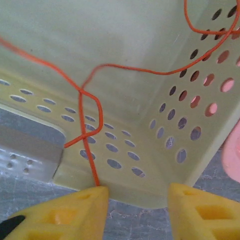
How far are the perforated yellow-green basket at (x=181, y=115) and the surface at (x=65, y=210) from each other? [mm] about 83 millimetres
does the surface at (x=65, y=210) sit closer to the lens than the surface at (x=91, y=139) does yes
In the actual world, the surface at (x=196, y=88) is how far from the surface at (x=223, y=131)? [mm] about 37 millimetres
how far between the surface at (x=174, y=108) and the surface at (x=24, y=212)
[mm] about 101 millimetres
